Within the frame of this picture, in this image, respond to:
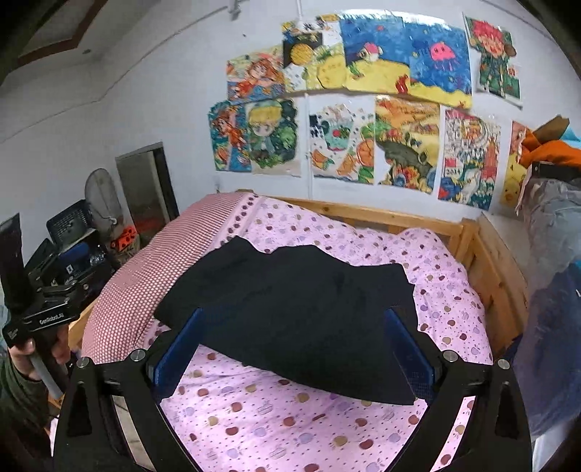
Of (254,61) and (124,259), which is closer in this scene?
(254,61)

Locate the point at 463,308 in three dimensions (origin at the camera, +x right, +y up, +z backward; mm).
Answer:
(397, -144, -393)

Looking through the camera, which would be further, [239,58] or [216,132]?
[216,132]

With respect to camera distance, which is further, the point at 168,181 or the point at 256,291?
the point at 168,181

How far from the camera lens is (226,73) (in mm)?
802

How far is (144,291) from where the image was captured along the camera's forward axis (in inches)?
18.35

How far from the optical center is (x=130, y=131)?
4.166 ft

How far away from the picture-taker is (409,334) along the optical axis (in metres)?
0.08

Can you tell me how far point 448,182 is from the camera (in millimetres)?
696

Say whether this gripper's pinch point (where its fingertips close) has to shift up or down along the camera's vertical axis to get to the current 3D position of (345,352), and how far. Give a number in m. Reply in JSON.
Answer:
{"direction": "down", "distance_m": 0.130}

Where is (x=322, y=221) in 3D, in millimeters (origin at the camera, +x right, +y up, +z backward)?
(103, 83, -759)

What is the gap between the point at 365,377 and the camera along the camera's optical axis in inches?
11.54

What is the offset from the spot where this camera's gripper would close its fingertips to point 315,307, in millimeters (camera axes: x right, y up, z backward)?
(38, -70, -252)

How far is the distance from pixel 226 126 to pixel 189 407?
111.1 cm

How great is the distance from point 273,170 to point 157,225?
1304 mm

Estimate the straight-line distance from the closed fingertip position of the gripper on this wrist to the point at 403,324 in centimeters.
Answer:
6.4

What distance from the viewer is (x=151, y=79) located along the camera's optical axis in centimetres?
94.5

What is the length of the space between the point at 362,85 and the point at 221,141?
0.73 metres

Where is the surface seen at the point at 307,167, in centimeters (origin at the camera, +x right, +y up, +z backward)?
(6.3, 33.7, -92.7)

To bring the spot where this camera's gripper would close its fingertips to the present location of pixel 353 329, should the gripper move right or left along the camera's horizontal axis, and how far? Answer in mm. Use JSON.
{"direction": "right", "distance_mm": 100}

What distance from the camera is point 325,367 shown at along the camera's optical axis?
30.9cm

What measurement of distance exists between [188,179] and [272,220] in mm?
865

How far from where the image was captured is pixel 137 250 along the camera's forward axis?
1918mm

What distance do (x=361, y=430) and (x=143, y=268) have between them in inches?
24.82

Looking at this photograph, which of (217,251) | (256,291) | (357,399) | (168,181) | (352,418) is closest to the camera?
(352,418)

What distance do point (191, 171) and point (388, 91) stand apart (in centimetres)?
114.3

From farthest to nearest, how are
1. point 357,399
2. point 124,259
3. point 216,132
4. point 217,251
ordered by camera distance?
point 124,259, point 216,132, point 217,251, point 357,399
